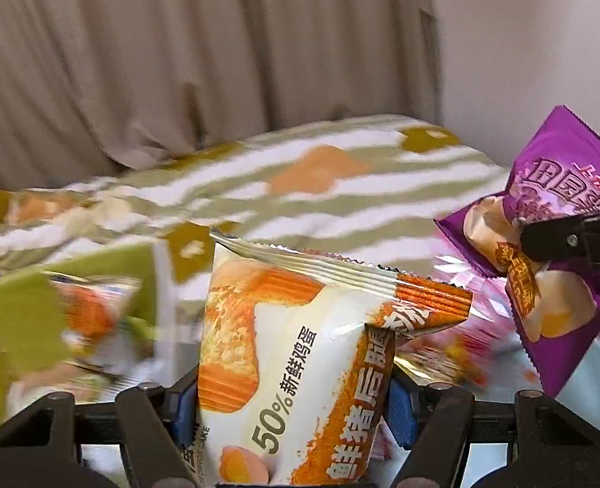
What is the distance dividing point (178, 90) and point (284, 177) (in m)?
0.504

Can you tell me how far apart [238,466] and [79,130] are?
4.875 feet

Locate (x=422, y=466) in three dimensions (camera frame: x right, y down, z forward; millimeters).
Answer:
(23, 40, 65)

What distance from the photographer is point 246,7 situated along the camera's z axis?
48.80 inches

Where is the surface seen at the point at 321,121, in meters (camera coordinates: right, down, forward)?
(0.082, -0.462, 1.512)

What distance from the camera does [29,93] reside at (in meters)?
1.146

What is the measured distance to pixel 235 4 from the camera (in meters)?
1.196

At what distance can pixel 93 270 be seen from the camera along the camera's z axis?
39.5 cm

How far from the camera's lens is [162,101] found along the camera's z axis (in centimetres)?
127.5

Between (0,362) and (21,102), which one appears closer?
(0,362)

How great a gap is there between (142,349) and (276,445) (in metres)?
0.345

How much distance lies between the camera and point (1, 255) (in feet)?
3.156

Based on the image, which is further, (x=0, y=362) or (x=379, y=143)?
(x=379, y=143)

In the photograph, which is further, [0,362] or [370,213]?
[370,213]

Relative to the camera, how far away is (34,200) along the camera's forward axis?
110.4cm

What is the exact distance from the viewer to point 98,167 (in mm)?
1391

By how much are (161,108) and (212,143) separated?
0.735 ft

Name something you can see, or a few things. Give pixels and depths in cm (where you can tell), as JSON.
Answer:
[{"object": "orange-and-white snack packet", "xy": [298, 361], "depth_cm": 10.5}, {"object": "purple bag", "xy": [560, 151]}]
